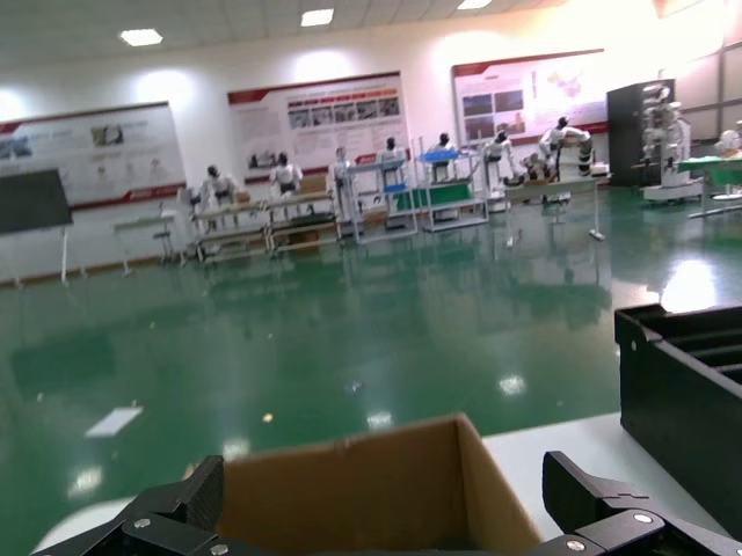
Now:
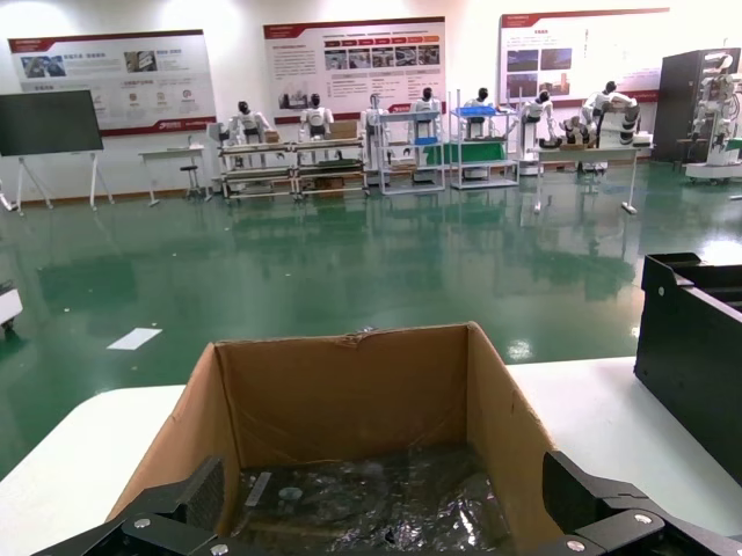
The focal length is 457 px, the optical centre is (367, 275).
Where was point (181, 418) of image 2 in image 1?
out of view
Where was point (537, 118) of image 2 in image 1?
[498, 157]
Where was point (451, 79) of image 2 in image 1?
[412, 127]
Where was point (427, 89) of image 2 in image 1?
[390, 139]
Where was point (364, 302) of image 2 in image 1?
[350, 357]
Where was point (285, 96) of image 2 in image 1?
[253, 157]
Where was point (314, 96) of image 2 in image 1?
[282, 155]
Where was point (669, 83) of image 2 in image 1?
[616, 115]
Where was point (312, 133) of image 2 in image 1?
[282, 190]
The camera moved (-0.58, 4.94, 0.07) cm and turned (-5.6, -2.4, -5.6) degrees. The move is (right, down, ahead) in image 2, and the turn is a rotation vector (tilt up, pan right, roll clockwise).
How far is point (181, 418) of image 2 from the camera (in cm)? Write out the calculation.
In image 1: out of view, so can't triangulate
Depth by eye ~ 32.6 cm
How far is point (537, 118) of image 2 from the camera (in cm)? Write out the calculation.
In image 1: (498, 157)
Lens distortion: small
Corrected for the turn = (498, 157) rotated by (5.6, 2.4, 5.6) degrees = (537, 121)
Parallax in y = 121 - 118 = 3 px, too small to triangulate
Depth by eye ~ 642.2 cm
